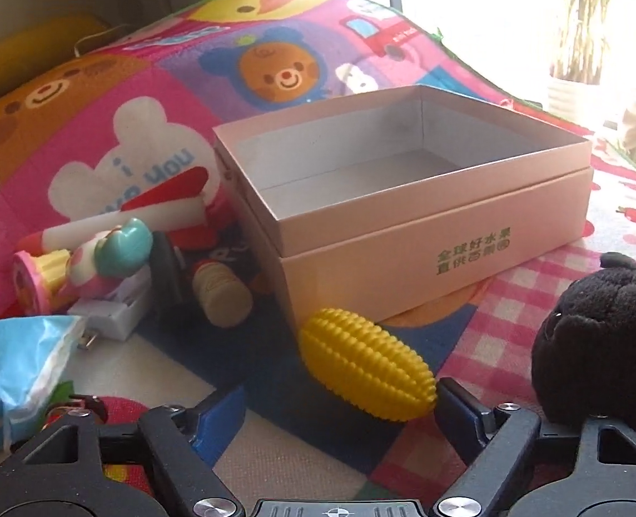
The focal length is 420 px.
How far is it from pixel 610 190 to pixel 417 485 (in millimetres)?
312

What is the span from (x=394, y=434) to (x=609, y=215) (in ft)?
0.790

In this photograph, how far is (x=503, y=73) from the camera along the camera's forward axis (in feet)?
6.491

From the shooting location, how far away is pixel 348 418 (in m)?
0.159

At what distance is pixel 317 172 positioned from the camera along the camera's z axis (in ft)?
1.169

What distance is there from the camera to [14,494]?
49mm

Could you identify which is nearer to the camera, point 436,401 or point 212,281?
point 436,401

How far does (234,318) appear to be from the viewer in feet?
0.698

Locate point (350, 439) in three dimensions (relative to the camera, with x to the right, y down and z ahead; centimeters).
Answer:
(1.2, 7.0, 15.0)

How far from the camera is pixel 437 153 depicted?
0.367 meters

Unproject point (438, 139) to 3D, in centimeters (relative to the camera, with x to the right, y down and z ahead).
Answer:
(10.9, -10.9, 35.8)

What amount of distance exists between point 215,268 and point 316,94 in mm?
266

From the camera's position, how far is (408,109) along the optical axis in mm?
361

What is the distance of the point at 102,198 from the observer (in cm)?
32.2

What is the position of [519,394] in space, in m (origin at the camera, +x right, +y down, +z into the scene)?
(0.083, 0.055, 0.150)

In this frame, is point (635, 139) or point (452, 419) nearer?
point (452, 419)

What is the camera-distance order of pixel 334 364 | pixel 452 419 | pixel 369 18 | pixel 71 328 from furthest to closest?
pixel 369 18
pixel 71 328
pixel 334 364
pixel 452 419

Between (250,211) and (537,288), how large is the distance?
0.158m

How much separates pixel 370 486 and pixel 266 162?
0.268 m

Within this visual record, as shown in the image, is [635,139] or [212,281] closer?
[212,281]

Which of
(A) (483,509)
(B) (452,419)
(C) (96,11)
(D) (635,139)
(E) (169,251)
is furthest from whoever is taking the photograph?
(C) (96,11)

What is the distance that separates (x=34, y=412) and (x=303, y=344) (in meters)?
0.131

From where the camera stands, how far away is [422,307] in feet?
0.677
